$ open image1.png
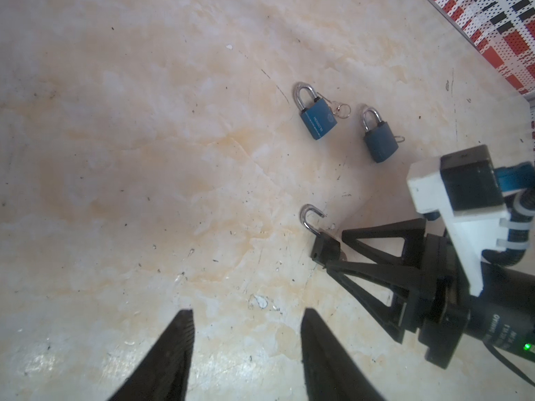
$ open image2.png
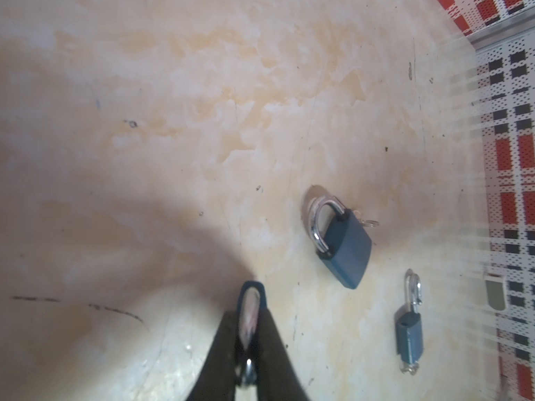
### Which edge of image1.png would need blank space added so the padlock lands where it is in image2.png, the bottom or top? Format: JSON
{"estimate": "top"}

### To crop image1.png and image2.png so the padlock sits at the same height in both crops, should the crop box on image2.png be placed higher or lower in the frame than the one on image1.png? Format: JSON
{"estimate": "lower"}

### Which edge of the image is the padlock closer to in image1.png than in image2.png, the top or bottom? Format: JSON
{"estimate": "top"}

